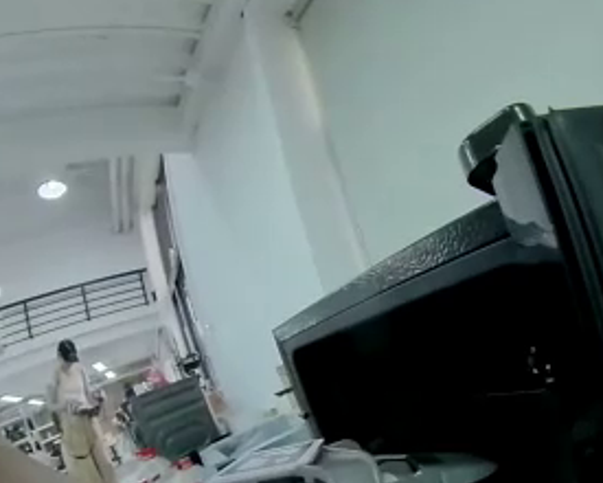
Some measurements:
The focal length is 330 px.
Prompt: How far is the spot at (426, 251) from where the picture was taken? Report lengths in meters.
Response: 0.18 m

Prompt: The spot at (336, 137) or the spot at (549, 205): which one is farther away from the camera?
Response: the spot at (336, 137)

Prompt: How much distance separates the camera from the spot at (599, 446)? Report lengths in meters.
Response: 0.06 m

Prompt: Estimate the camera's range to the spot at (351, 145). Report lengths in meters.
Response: 1.36 m

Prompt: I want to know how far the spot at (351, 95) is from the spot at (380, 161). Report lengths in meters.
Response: 0.32 m

